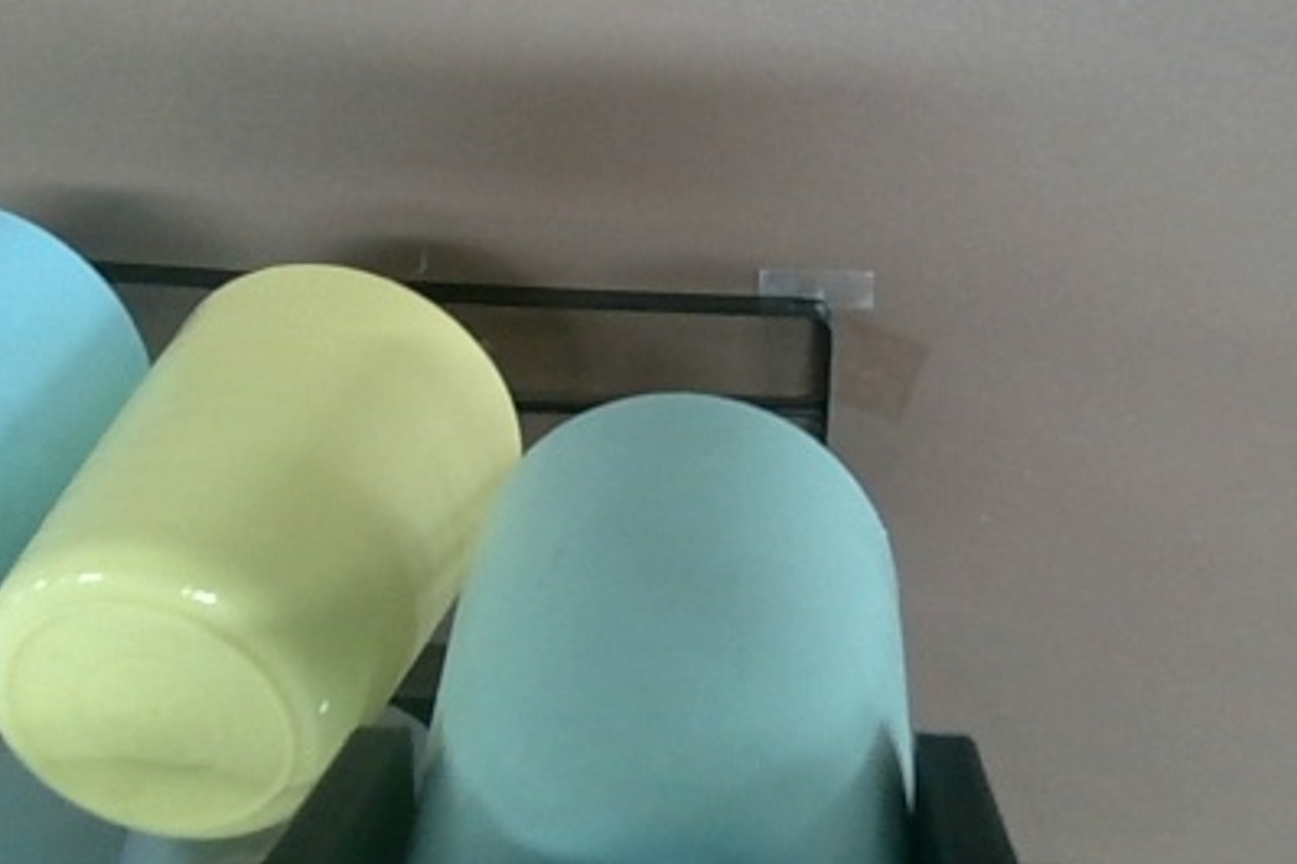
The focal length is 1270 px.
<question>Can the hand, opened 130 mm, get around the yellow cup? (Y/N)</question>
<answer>Y</answer>
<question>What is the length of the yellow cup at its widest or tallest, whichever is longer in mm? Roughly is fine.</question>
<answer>101 mm</answer>
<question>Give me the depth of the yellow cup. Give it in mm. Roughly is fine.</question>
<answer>185 mm</answer>
